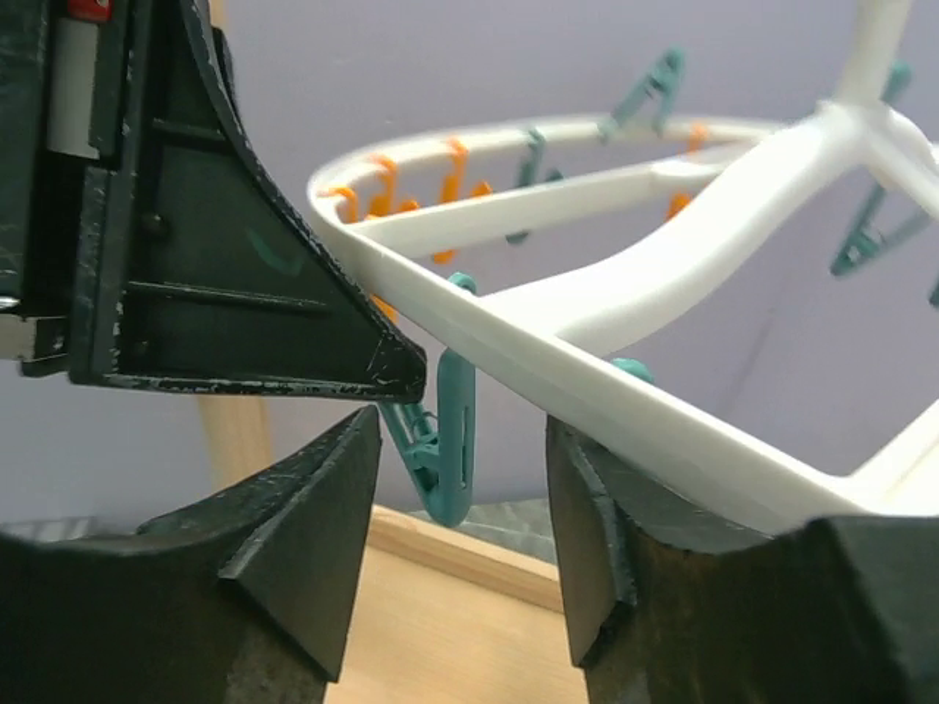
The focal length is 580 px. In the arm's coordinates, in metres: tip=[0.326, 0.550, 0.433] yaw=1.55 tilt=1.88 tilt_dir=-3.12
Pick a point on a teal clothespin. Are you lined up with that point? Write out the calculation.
Teal clothespin: pixel (437, 455)
Going straight down, the gripper lands at: (460, 420)
Offset right in the picture: about -0.004 m
Offset up in the picture: about 0.012 m (as if seen from straight overhead; perspective puts the point's pixel below the landing spot)
Picture right, in the arm's axes = (cos(yaw), sin(yaw)) = (cos(1.55), sin(1.55)) = (0.021, 1.000)
Picture up, in the arm's axes = (-sin(yaw), cos(yaw)) = (-1.000, 0.021)
Move = offset right * picture right + offset up * picture up = -0.004 * (0.021, 1.000) + 0.012 * (-1.000, 0.021) = (-0.012, -0.004) m
Target = tip + move = (0.326, 0.550) + (-0.012, -0.004) = (0.314, 0.546) m
Length of the move = sqrt((-0.012)^2 + (-0.004)^2) = 0.013 m
Lined up (within 0.02 m)? 0.013 < 0.02, so yes
